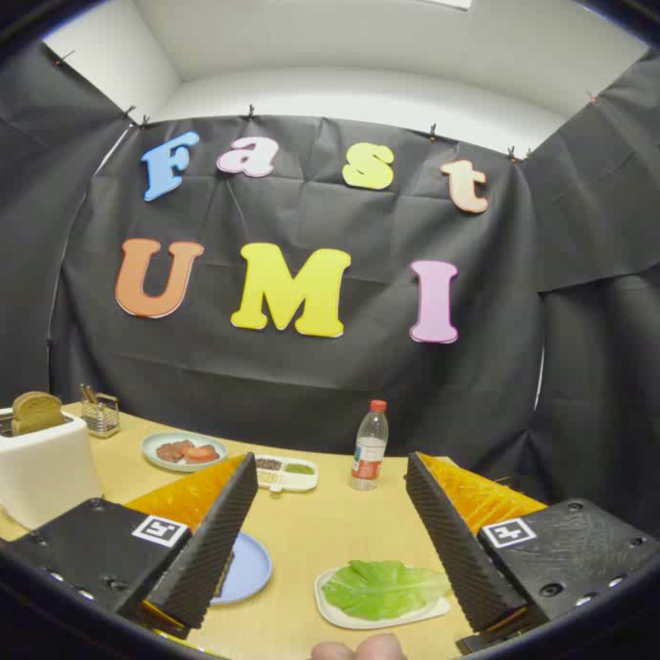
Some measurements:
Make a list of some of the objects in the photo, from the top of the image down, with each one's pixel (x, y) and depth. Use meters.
1. yellow letter M: [316, 287]; 0.973 m
2. orange letter U: [130, 294]; 0.872 m
3. metal wire basket: [101, 418]; 0.531 m
4. plastic bottle: [372, 436]; 0.571 m
5. white plate: [278, 480]; 0.549 m

